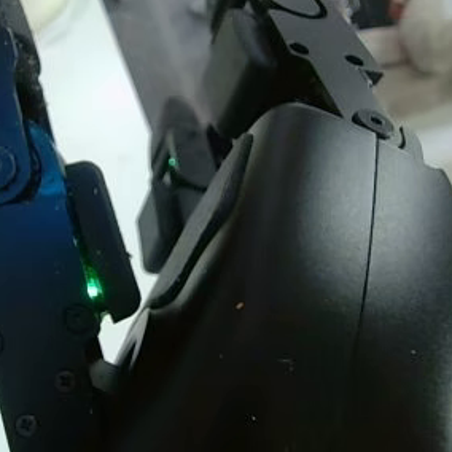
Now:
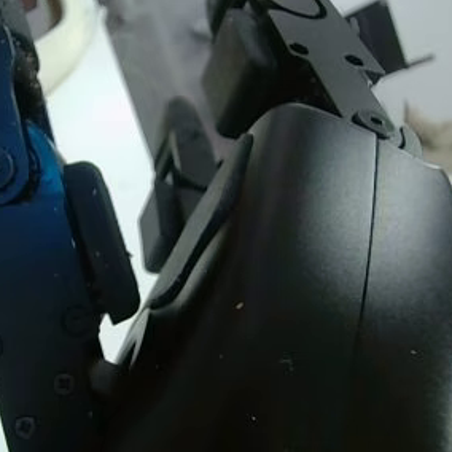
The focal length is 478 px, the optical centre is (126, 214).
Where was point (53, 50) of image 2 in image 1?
out of view
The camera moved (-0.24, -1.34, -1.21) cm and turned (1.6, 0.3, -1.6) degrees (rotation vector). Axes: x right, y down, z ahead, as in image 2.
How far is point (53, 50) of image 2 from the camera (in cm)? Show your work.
Match in image 1: out of view, so can't triangulate
Estimated depth ~ 18.0 cm
